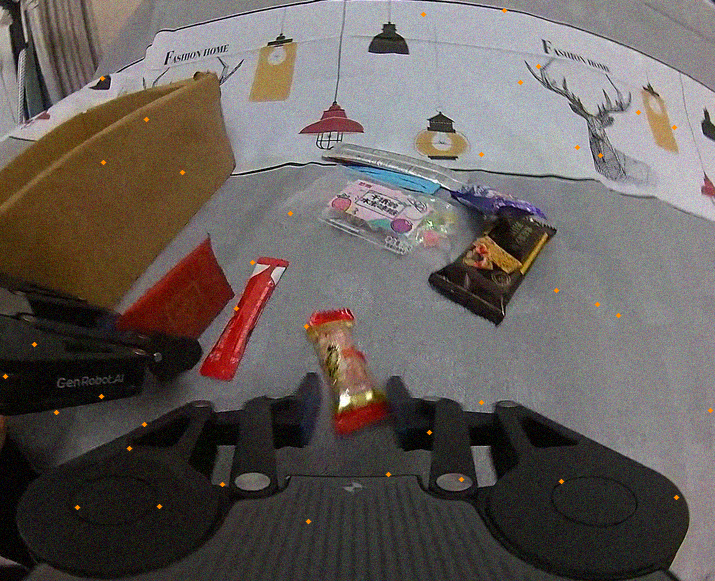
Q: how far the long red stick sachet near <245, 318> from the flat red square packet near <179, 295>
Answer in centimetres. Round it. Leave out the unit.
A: 5
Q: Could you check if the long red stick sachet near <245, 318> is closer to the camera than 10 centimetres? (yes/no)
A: No
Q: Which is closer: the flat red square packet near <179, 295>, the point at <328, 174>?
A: flat red square packet near <179, 295>
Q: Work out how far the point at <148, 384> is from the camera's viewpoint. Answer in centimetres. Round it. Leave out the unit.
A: 18
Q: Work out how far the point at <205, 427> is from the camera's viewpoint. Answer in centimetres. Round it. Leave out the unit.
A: 8
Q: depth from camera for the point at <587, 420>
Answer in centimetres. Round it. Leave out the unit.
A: 15
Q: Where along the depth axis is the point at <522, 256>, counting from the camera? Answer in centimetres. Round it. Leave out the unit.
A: 23
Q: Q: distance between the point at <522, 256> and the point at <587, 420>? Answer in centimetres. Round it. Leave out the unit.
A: 12
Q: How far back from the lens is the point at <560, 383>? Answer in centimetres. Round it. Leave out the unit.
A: 17
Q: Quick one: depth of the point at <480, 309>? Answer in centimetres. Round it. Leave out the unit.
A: 21
